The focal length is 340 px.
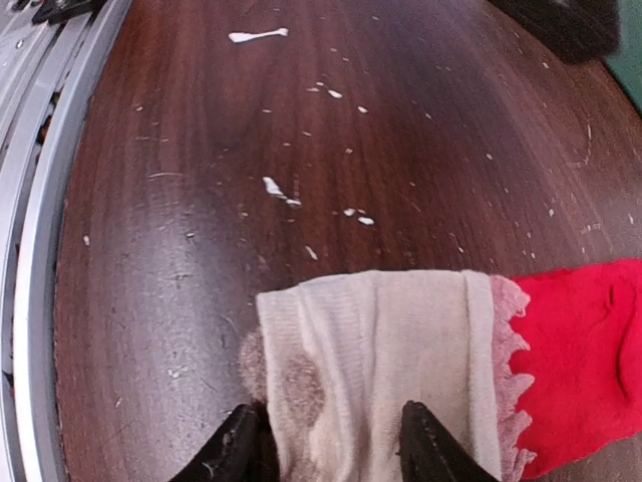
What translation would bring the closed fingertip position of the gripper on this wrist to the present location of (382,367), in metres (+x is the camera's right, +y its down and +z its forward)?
(0.015, -0.017, 0.003)

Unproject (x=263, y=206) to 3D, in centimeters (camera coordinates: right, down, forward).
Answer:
(-2.3, -1.2, 12.3)

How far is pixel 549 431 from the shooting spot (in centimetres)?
8.9

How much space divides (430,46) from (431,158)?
88 millimetres

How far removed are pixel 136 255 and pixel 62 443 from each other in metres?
0.08

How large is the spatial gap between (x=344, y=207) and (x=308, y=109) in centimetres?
5.1

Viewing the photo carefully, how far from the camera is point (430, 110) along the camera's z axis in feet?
0.49

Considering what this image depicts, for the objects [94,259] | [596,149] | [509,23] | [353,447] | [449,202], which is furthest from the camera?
[509,23]

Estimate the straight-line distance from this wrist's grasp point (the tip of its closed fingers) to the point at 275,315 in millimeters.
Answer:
37

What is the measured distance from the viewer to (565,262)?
0.412ft

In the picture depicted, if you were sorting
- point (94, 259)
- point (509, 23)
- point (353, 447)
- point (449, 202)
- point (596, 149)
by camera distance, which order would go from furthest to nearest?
point (509, 23) > point (596, 149) > point (449, 202) > point (94, 259) > point (353, 447)

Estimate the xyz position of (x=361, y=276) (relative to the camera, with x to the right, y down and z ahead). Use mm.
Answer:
(11, 11, 101)

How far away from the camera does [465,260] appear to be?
0.12 m

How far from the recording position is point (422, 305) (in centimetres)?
9.8

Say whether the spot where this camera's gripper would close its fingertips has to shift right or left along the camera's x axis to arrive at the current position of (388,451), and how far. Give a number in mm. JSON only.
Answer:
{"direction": "right", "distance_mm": 17}

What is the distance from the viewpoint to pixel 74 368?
0.09m

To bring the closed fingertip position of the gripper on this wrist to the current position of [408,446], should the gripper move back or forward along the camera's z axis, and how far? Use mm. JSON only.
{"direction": "back", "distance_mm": 18}

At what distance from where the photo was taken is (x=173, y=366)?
99 mm

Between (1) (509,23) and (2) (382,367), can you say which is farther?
(1) (509,23)

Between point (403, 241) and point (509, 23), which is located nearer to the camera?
point (403, 241)

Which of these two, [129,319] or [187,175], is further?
[187,175]

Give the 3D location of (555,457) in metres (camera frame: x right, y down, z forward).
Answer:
(0.083, 0.079, 0.086)

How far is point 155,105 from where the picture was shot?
0.14m

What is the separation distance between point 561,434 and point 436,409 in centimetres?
5.6

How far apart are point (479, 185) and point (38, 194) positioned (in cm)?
19.9

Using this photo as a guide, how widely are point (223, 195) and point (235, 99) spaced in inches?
2.01

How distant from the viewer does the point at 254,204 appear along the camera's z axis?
124 millimetres
